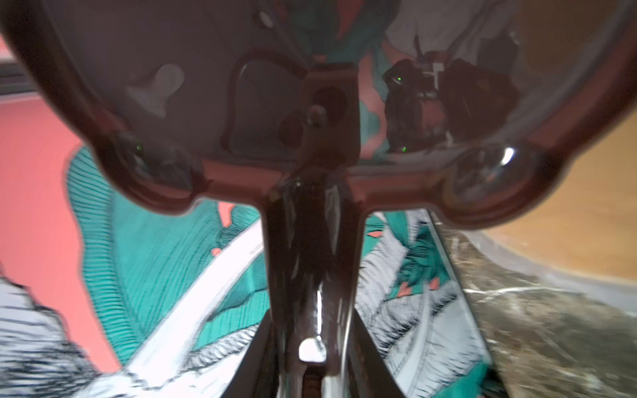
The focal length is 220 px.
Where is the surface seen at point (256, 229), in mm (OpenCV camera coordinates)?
(-94, 57, 375)

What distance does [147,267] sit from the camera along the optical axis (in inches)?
12.38

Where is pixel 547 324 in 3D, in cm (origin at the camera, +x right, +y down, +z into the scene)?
(32.7, 17.0, 30.9)

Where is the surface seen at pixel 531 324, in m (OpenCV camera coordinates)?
(0.323, 0.182, 0.328)

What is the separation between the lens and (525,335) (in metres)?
0.340

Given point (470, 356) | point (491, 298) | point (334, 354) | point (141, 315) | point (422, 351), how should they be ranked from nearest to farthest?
point (334, 354) → point (141, 315) → point (491, 298) → point (422, 351) → point (470, 356)

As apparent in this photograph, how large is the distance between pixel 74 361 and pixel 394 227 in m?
0.512

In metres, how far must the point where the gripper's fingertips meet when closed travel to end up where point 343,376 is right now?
0.034

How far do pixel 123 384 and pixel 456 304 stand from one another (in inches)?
22.60

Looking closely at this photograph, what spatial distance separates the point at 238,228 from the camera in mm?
366

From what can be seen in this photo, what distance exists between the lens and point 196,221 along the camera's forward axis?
34.9 cm

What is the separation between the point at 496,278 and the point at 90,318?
578 mm

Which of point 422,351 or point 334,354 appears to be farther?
point 422,351

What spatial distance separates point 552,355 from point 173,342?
0.529 meters

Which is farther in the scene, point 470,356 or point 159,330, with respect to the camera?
point 470,356

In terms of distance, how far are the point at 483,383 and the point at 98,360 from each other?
653 millimetres

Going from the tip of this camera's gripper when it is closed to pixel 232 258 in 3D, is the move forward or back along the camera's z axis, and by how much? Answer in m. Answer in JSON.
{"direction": "forward", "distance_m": 0.258}

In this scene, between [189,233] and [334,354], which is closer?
[334,354]

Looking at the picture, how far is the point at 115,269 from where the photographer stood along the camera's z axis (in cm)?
30.2

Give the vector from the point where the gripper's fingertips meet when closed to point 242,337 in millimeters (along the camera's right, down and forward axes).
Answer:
(-103, 150, 237)

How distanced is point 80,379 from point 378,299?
428 mm

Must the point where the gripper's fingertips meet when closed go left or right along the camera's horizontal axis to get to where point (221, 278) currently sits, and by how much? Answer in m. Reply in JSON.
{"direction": "left", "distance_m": 0.137}

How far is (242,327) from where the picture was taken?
1.097 feet

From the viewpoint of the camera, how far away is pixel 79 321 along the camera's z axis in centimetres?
27.8

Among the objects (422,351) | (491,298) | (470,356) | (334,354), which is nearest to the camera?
(334,354)

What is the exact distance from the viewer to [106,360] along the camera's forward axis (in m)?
0.278

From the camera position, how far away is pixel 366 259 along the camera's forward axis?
1.399 ft
